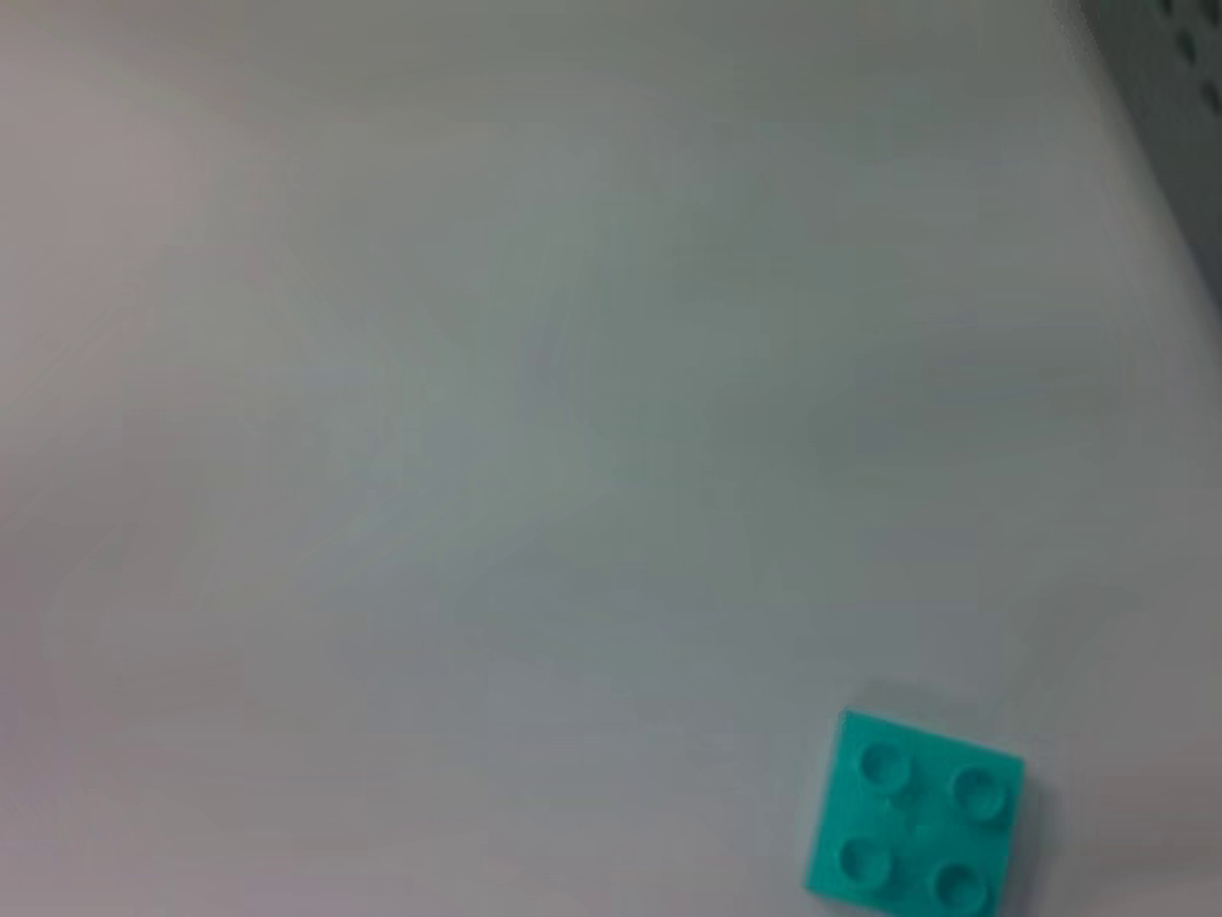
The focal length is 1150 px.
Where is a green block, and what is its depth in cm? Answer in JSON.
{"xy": [923, 803], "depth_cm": 20.5}
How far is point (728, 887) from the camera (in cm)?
20.8
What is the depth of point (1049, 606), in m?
0.216
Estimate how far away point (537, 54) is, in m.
0.256
